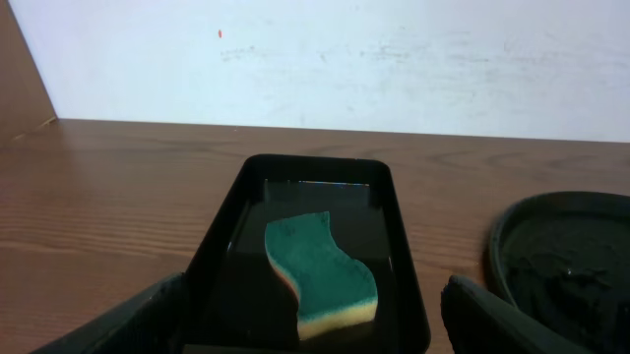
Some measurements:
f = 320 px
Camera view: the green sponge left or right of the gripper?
right
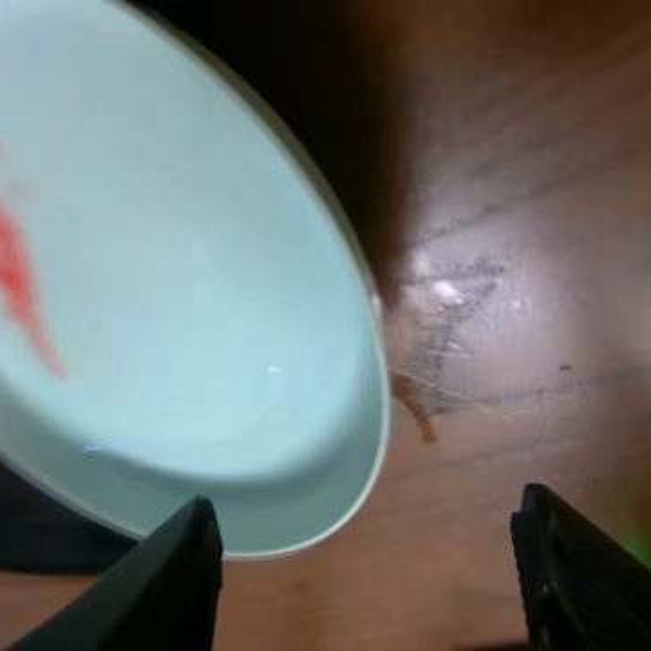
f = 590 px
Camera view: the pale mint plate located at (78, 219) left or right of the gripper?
left
